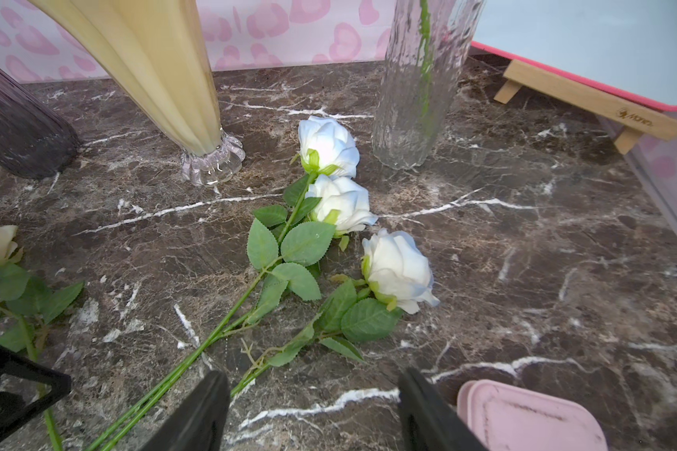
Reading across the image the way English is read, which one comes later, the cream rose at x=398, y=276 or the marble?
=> the marble
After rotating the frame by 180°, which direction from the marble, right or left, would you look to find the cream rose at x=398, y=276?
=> right
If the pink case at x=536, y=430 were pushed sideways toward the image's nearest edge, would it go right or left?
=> right
